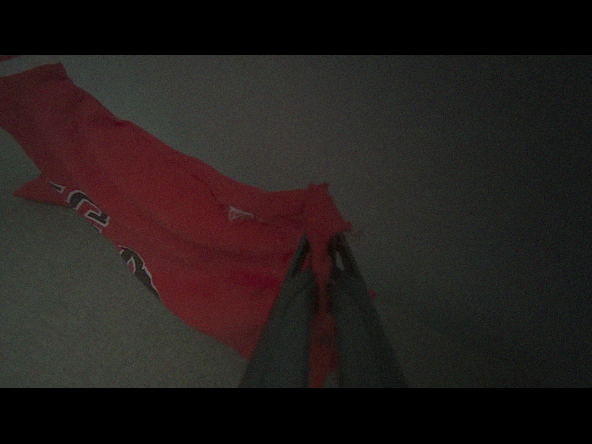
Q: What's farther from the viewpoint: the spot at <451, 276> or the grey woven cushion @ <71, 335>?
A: the spot at <451, 276>
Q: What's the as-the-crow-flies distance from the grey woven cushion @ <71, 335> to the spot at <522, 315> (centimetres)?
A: 48.5 cm
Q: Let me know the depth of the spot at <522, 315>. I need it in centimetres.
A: 33.6 cm
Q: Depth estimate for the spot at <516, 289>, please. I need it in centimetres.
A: 31.8 cm
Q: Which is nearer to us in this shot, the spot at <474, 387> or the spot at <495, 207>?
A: the spot at <474, 387>
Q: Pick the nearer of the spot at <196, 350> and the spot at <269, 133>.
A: the spot at <196, 350>
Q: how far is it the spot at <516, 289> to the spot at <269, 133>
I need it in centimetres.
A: 36.8 cm
